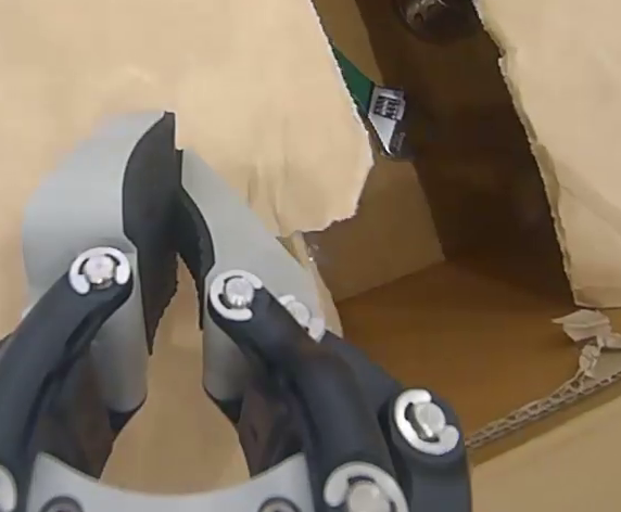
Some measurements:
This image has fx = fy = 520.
Operator: Let me know whether the dark round cap at pixel (421, 1) is farther from the camera than 40 centimetres. Return a boolean.
Robot: false
Operator: So which is further, the point at (62, 22) or the point at (407, 176)?
Robot: the point at (407, 176)
Operator: Given the point at (30, 116) and the point at (442, 92), return the one closer to the camera.
Robot: the point at (30, 116)
Operator: What's the camera's distance to the point at (321, 472)? Roughly is fine. Say it as you would aloud.
Robot: seven centimetres
Operator: The point at (333, 461) or the point at (205, 1), which one's closer?
Robot: the point at (333, 461)
